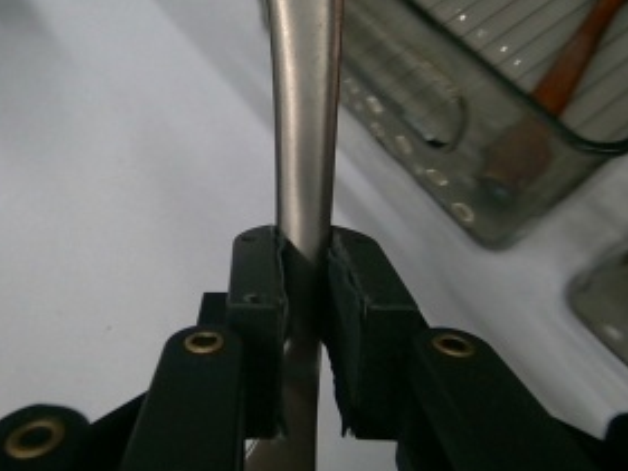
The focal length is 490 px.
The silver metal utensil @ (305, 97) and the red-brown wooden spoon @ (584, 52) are 17 centimeters apart.
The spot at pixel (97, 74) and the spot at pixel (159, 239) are 9 centimeters apart.
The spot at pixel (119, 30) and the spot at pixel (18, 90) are 6 centimeters apart.
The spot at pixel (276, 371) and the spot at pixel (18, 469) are 4 centimeters apart.
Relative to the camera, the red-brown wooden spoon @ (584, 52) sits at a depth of 20 centimeters.
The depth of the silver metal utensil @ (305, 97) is 8 centimeters.
